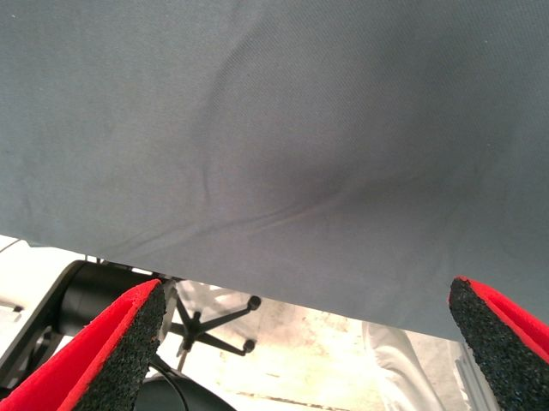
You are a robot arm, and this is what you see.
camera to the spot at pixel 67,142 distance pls ~19.0 cm
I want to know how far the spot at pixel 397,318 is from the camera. ~25.5 cm
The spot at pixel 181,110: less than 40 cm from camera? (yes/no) Yes
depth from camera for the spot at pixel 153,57 ~15.9 cm
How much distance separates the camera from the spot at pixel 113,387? ~6.9 cm
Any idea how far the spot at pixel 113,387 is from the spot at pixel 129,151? ~14.9 cm
